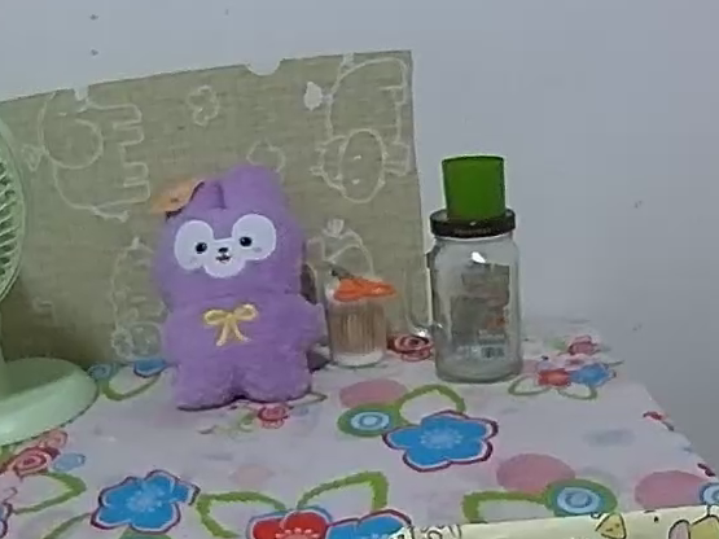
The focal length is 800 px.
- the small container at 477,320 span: 191 millimeters.
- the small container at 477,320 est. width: 74 millimeters.
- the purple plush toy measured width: 124 millimeters.
